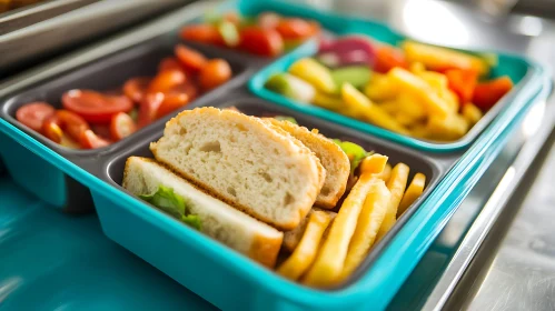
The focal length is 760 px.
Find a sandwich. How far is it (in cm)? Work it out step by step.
Location: (244, 164)
Edge pixels: (166, 129), (315, 196)
Span in the image = √((315 - 166)² + (196 - 129)²) = 163 px
True span ≈ 8.9 cm
Depth = focal length × true span / span in the image = 760 × 8.9 / 163 = 41.5 cm
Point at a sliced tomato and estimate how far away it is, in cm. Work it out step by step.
Location: (95, 104)
Edge pixels: (61, 100), (131, 108)
Span in the image = √((131 - 61)² + (108 - 100)²) = 70 px
True span ≈ 4.9 cm
Depth = focal length × true span / span in the image = 760 × 4.9 / 70 = 53.2 cm
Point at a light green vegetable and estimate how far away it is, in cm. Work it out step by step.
Location: (172, 204)
Edge pixels: (139, 194), (200, 223)
Span in the image = √((200 - 139)² + (223 - 194)²) = 68 px
True span ≈ 3.6 cm
Depth = focal length × true span / span in the image = 760 × 3.6 / 68 = 40.2 cm
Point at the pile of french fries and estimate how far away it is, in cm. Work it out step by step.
Location: (353, 224)
Edge pixels: (297, 280), (408, 167)
Span in the image = √((408 - 297)² + (280 - 167)²) = 158 px
True span ≈ 8.2 cm
Depth = focal length × true span / span in the image = 760 × 8.2 / 158 = 39.4 cm
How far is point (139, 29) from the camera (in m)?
0.62
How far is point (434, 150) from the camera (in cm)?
47.7
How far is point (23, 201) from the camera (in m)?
0.48
